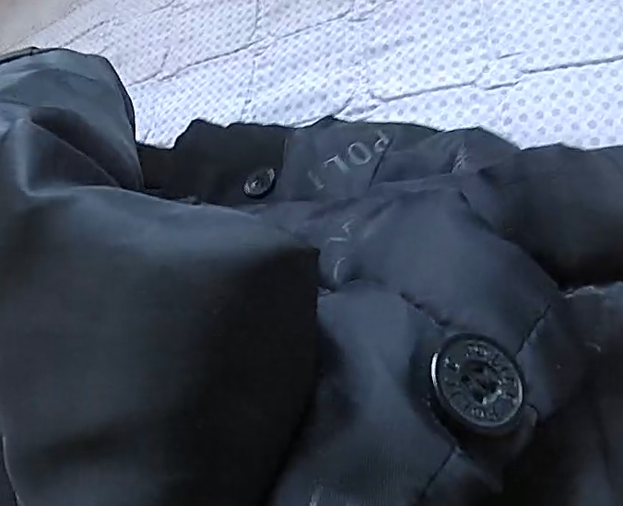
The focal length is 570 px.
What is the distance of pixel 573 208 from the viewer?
0.163 meters

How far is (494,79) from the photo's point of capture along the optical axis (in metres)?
0.245

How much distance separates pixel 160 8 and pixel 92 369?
1.300ft

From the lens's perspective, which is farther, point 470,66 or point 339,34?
point 339,34

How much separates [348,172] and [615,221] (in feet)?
0.375

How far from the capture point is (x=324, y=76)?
0.986 ft

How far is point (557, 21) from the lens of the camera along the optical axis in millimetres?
239

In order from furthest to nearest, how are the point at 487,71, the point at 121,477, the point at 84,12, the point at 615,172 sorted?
the point at 84,12 → the point at 487,71 → the point at 615,172 → the point at 121,477

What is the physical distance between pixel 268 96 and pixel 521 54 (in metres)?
0.143

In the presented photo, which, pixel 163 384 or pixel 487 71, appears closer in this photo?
pixel 163 384

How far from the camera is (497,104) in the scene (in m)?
0.239

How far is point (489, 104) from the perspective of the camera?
24.2 cm

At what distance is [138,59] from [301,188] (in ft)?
0.713

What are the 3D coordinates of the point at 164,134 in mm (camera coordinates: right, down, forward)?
(-89, -76, 344)

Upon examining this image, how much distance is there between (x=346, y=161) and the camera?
24.1cm

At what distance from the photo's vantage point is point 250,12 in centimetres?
35.4

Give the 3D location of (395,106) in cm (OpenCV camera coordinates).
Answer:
(4.3, -7.1, 26.9)

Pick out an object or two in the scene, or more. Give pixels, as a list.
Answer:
- jacket (343, 411)
- large black button (478, 385)
